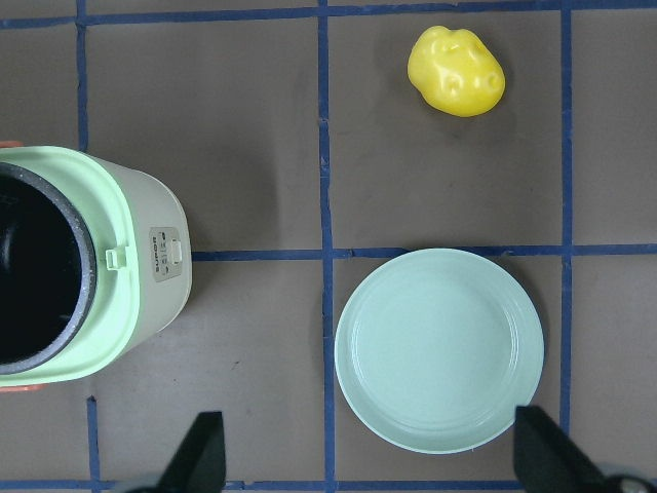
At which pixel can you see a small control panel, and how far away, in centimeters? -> (165, 256), 38 centimetres
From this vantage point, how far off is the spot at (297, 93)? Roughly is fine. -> Approximately 47 centimetres.
